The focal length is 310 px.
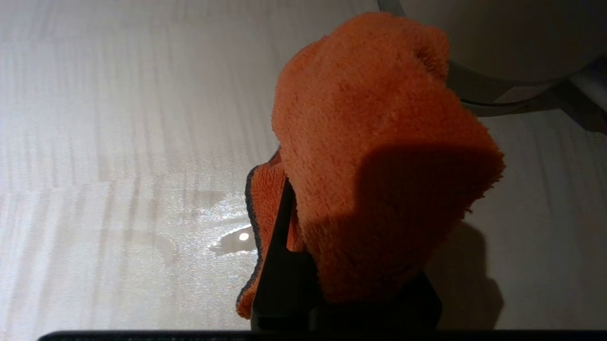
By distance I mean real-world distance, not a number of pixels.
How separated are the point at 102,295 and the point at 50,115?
149mm

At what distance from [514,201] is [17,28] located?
0.419 meters

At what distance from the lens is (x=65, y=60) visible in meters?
0.253

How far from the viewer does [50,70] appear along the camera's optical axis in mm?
251

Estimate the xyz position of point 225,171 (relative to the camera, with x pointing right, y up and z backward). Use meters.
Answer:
(-0.059, 0.000, -0.229)

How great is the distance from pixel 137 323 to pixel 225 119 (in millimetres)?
157

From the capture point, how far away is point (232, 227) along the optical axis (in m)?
0.220

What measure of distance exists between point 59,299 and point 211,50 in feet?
0.708

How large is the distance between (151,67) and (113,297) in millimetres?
179

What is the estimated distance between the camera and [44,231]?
22.1 centimetres

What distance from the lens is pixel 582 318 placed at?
196mm

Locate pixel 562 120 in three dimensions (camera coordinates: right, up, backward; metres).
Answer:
(0.183, 0.037, -0.215)

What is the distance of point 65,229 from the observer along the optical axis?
22.1cm

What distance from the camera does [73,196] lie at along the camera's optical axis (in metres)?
0.226

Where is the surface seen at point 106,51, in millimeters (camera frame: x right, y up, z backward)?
(-167, 101, -255)

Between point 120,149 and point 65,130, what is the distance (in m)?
0.050

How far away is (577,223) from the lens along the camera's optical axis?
0.204m

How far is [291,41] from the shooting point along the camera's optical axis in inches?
9.90
